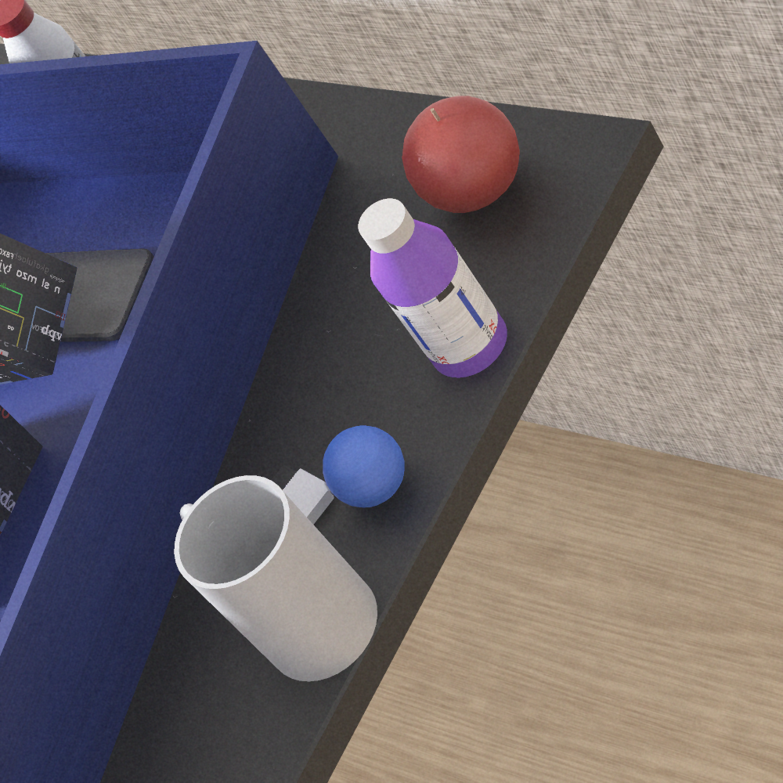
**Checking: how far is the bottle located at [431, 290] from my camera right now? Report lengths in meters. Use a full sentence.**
The bottle located at [431, 290] lies at roughly 1.22 m from the camera.

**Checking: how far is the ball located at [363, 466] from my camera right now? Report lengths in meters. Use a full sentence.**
The ball located at [363, 466] lies at roughly 1.22 m from the camera.

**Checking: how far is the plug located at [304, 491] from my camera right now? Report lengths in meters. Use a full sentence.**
The plug located at [304, 491] lies at roughly 1.27 m from the camera.

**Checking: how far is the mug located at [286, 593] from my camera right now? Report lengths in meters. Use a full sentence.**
The mug located at [286, 593] lies at roughly 1.14 m from the camera.

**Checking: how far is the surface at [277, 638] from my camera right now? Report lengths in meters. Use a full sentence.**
The surface at [277, 638] lies at roughly 1.17 m from the camera.

